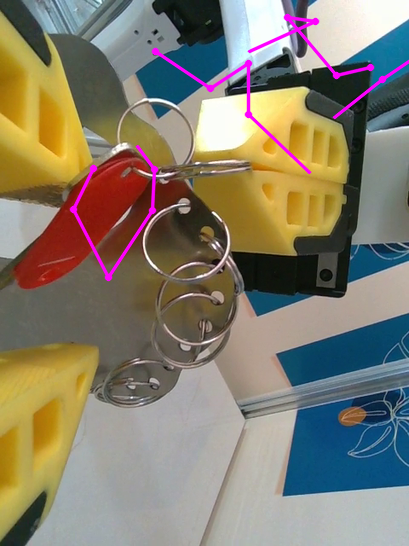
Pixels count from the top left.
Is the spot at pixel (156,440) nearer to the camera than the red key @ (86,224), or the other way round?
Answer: the red key @ (86,224)
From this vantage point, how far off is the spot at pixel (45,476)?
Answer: 2.5 inches
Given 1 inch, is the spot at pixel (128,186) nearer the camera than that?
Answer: no
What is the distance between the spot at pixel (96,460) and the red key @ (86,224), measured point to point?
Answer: 19.5 inches
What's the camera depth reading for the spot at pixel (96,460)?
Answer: 18.5 inches
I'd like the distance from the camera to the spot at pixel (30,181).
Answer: 2.8 inches
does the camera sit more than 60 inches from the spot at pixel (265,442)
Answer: no
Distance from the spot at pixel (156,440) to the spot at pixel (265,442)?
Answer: 12.4 inches
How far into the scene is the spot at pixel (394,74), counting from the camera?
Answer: 24.1 inches
